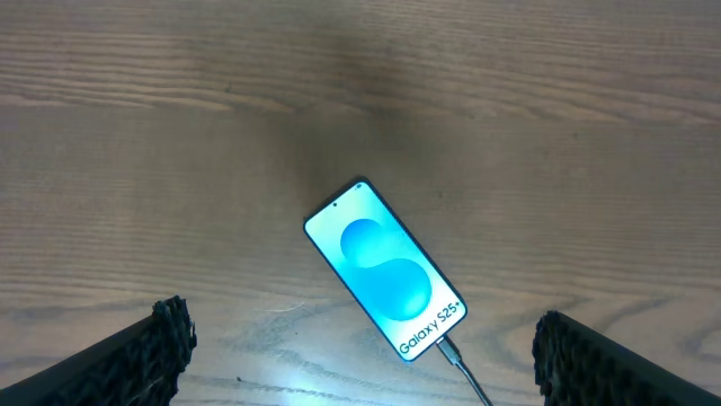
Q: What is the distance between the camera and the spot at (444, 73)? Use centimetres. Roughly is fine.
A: 38
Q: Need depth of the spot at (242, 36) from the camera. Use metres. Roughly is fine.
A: 0.38
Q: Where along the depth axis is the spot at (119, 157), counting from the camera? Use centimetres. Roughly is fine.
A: 35
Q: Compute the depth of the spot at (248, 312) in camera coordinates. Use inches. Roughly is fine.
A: 13
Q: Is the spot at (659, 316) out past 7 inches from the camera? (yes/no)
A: Yes.
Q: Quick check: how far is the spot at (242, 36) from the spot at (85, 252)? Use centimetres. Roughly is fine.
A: 26
